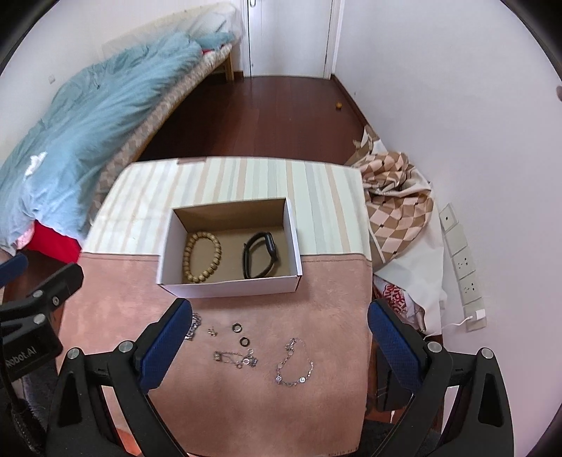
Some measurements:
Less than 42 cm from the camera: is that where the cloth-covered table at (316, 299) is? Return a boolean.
true
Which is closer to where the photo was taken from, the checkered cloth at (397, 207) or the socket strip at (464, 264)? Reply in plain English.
Pretty sure it's the socket strip.
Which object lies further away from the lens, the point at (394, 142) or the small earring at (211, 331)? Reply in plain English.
The point at (394, 142) is more distant.
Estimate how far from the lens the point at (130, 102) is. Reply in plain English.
Approximately 48.4 cm.
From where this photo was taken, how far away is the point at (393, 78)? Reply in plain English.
The depth is 80.1 cm.
